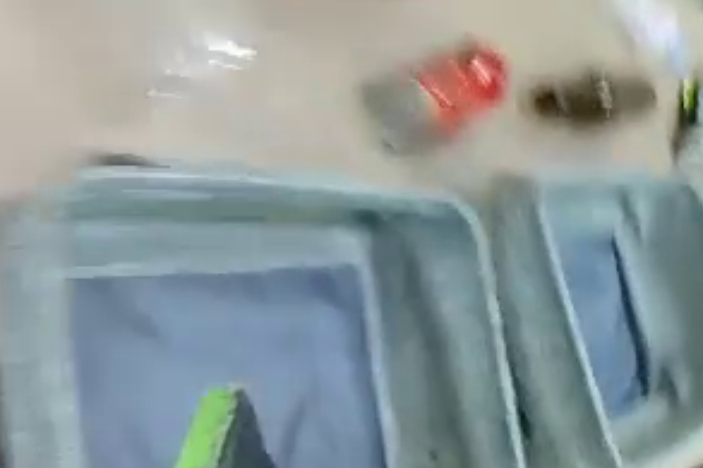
Determine whether the red can is wider than 0.089 meters. Write 1 for yes and 0 for no. Answer: 0
